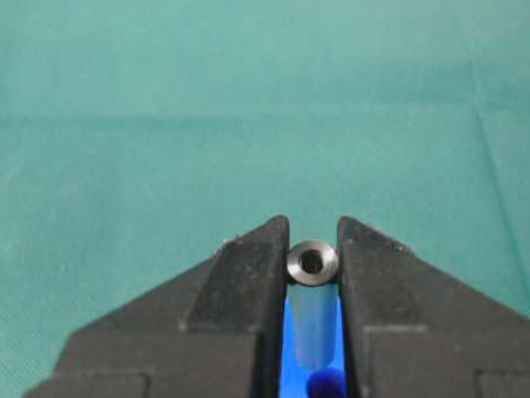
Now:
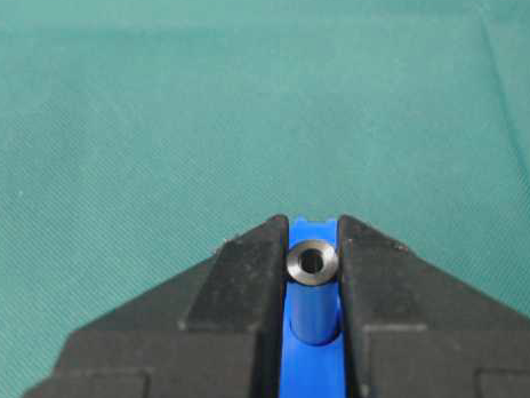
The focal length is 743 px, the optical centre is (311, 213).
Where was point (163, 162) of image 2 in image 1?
[190, 239]
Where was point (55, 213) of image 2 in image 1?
[93, 285]
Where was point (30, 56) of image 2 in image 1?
[70, 141]
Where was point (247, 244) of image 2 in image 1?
on the gripper
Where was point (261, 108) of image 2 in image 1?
[277, 189]
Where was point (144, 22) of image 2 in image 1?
[173, 110]
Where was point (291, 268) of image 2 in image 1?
moved
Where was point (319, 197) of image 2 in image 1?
hidden
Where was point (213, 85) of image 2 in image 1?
[234, 168]
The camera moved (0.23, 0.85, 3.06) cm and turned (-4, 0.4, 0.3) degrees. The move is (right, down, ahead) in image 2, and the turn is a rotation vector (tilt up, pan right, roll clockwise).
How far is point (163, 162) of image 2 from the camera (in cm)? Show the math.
Match in image 1: (190, 239)
Lens distortion: small
Without the rotation = (190, 239) rotated by (4, -0.4, -0.3) degrees = (185, 188)
Disparity in y = 188 − 162 = 26 px
Pixels from centre = 188 − 213 = -25 px
Depth = (focal length × move down − pixels from centre × move ahead) / disparity = (743 × 0.85 − (-25) × 3.06) / 26 = (631.55 − (-76.5)) / 26 = 708.05 / 26 = 27.2 cm
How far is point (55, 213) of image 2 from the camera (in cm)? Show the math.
Match in image 1: (93, 285)
Lens distortion: small
Without the rotation = (93, 285) rotated by (4, -0.4, -0.3) degrees = (89, 234)
Disparity in x = 89 − 55 = 34 px
Pixels from centre = 89 − 311 = -222 px
Depth = (focal length × move right − pixels from centre × move ahead) / disparity = (743 × 0.23 − (-222) × 3.06) / 34 = (170.89 − (-679.32)) / 34 = 850.21 / 34 = 25.0 cm
